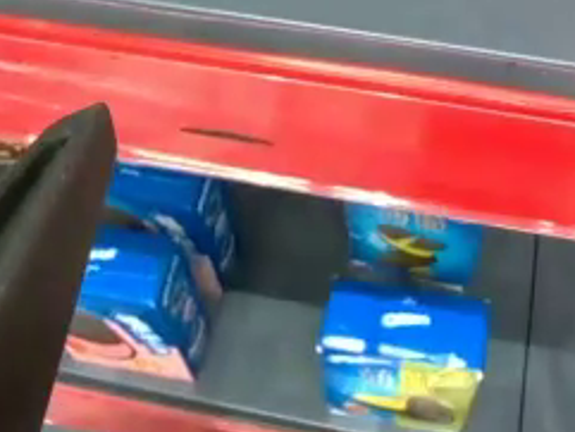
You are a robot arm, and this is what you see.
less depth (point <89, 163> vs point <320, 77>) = Point <89, 163>
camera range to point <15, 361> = 3.6 inches
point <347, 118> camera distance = 8.2 inches
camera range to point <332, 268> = 24.5 inches
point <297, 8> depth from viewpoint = 8.4 inches
